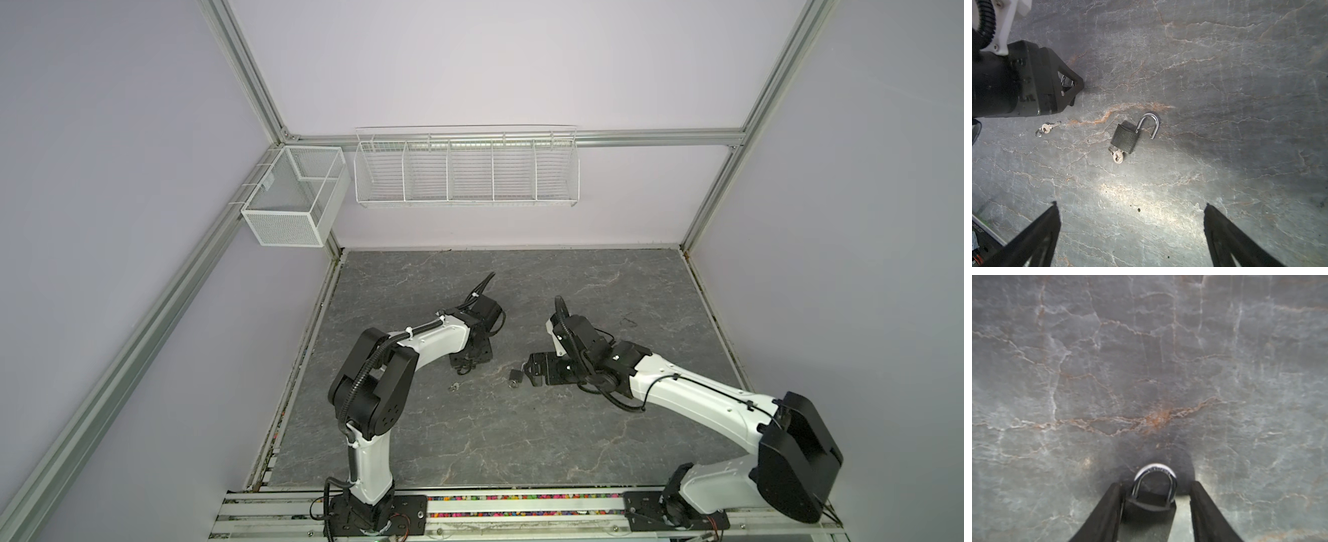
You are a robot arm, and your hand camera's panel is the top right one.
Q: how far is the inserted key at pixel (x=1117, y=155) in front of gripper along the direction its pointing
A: about 107 millimetres
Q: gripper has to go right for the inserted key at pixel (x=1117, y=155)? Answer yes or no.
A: no
